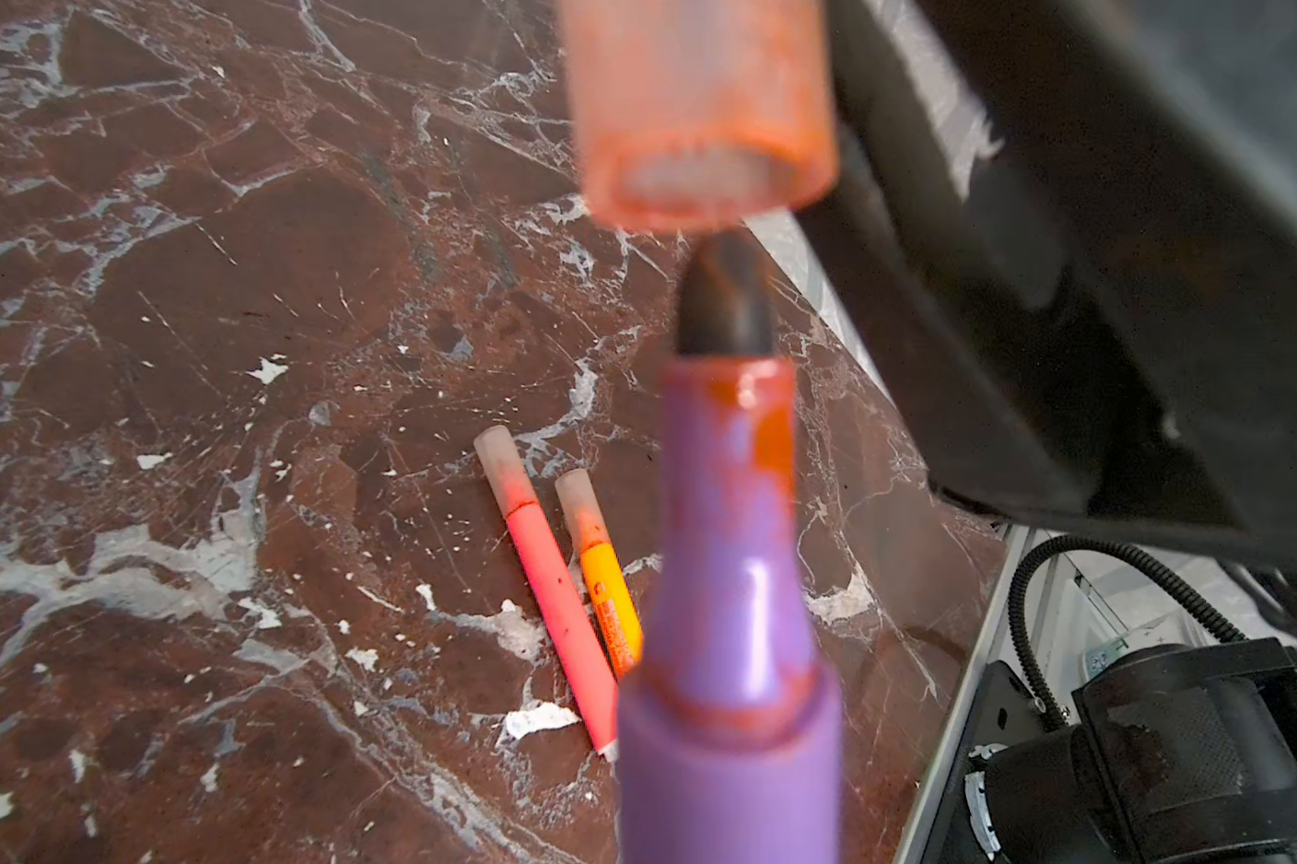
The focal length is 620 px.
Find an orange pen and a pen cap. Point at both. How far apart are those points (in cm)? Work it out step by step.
Orange pen: at (601, 571), depth: about 26.1 cm
Pen cap: at (497, 456), depth: about 26.0 cm
Difference across the image: about 6.3 cm
Depth difference = 26.1 - 26.0 = 0.1 cm
Straight-line distance = sqrt(difference across the image^2 + depth difference^2) = sqrt(6.3^2 + 0.1^2) = 6.3 cm
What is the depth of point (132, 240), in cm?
22.7
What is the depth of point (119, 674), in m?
0.17
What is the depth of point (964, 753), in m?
0.34
